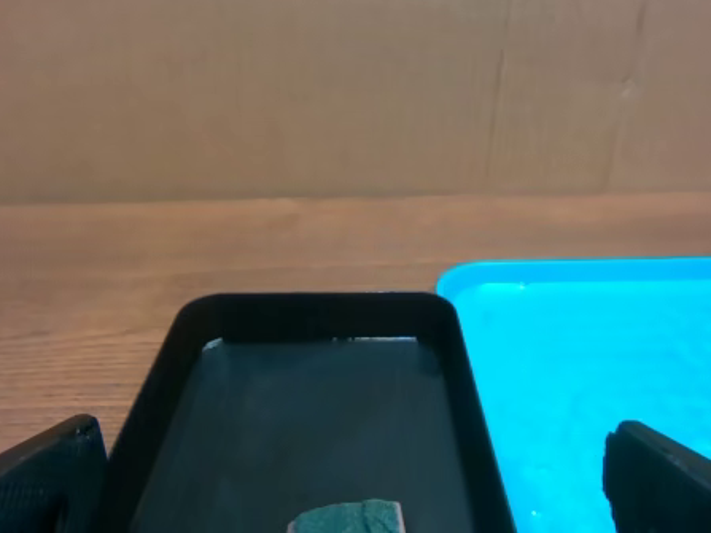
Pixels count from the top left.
Roughly how far is the cardboard wall at <323, 85> from pixel <123, 374> in the actual scene? No need to be exact. Tell me briefly. It comes to 0.35m.
closer one? the cardboard wall at <323, 85> / the black tray at <307, 311>
Tell me briefly. That's the black tray.
Pixel <512, 282> — depth? No need to be exact. Tell me briefly. I'd say 0.44m.
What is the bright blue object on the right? It is a shallow plastic tray with rounded corners.
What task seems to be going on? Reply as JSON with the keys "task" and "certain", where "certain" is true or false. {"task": "picking up or placing a small green object in a black tray, perhaps moving it to or from the blue tray", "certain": false}
For this image, determine the depth of pixel <3, 290>. No need to be exact. Tell me briefly. About 0.45m.
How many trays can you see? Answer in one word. Two
